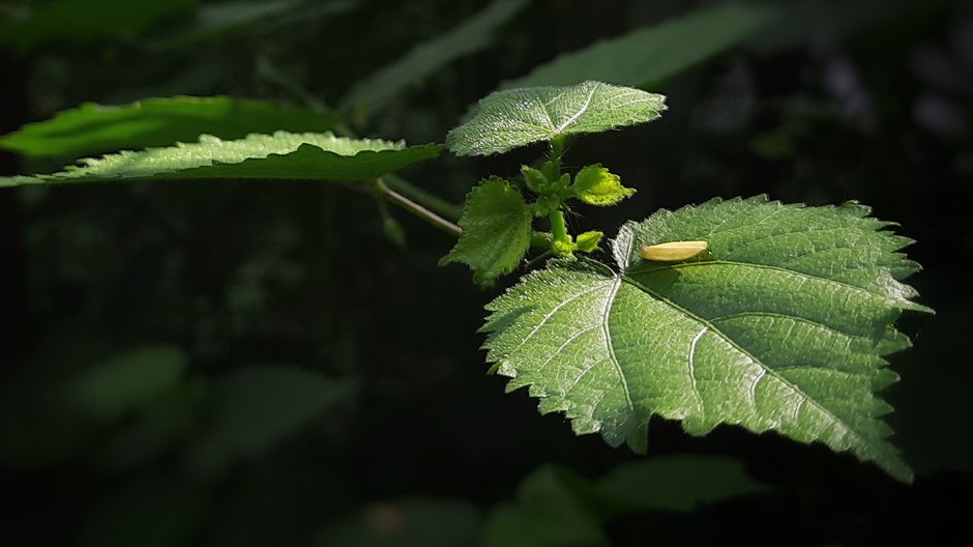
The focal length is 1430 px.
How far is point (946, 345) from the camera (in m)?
0.269
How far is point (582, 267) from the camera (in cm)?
25.7
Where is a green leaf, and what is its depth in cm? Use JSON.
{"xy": [719, 327], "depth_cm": 23.7}
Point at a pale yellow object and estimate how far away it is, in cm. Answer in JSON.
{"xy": [673, 251], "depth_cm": 25.4}
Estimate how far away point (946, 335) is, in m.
0.270
